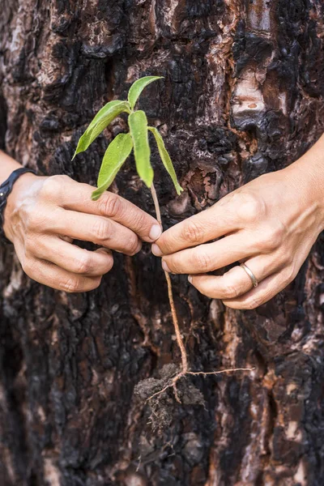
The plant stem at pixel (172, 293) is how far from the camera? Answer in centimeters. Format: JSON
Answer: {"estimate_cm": 56.1}
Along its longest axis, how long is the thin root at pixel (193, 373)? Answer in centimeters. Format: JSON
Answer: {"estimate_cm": 8.5}
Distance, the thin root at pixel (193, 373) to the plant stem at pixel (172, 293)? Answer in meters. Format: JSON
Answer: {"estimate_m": 0.065}
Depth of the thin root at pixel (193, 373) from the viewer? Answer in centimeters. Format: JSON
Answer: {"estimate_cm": 53.6}
